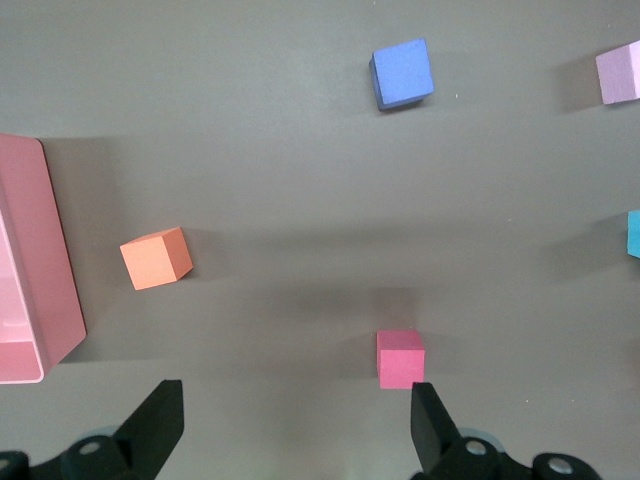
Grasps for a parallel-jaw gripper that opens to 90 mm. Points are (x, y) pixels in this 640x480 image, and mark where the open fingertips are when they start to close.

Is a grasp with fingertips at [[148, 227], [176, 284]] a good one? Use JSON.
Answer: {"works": true}

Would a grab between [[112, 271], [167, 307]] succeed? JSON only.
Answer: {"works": false, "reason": "slips"}

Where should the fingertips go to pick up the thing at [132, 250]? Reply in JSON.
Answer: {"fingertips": [[130, 240], [187, 276]]}

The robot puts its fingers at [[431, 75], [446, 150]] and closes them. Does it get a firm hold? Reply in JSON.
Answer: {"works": false, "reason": "finger_hits_object"}

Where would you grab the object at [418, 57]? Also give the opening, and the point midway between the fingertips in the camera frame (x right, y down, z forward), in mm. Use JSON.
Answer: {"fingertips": [[367, 86], [433, 68]], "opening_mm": 80, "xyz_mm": [91, -198, 458]}

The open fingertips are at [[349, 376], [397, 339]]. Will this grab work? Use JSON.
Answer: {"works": false, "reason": "finger_hits_object"}

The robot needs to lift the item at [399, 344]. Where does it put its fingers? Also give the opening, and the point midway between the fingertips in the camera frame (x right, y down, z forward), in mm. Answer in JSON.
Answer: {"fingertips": [[371, 358], [426, 357]], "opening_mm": 78, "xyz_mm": [107, 161, 548]}

